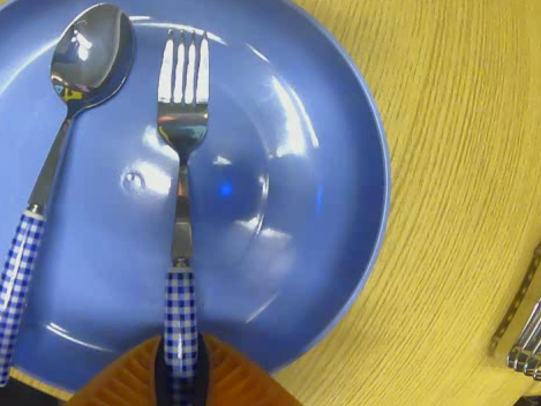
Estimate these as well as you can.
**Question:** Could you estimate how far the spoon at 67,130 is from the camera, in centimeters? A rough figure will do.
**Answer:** 14 cm

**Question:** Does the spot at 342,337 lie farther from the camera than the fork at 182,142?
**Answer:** yes

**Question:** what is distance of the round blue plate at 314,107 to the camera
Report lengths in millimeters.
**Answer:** 162 mm

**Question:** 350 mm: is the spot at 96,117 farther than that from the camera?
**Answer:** no

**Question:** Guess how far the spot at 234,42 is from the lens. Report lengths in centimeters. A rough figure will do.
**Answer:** 16 cm

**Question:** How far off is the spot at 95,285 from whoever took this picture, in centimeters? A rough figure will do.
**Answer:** 15 cm

